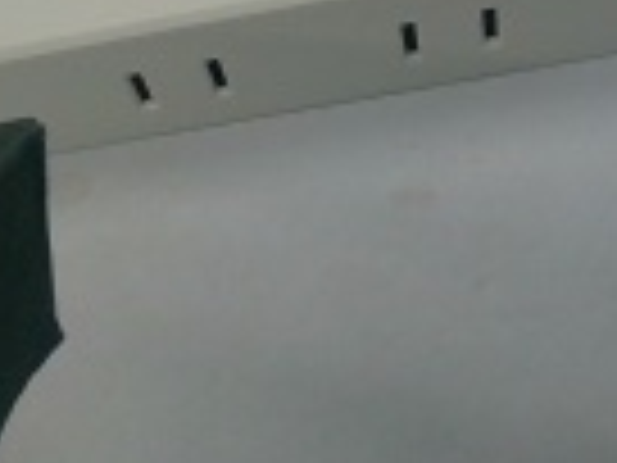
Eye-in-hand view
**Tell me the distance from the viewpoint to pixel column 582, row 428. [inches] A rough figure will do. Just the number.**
5

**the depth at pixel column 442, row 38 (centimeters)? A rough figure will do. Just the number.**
15

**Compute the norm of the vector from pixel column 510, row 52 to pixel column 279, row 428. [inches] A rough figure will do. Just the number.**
3

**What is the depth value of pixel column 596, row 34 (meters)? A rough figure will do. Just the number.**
0.15

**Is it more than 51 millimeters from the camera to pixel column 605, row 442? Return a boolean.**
True

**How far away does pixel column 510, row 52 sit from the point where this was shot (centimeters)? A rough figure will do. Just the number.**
15

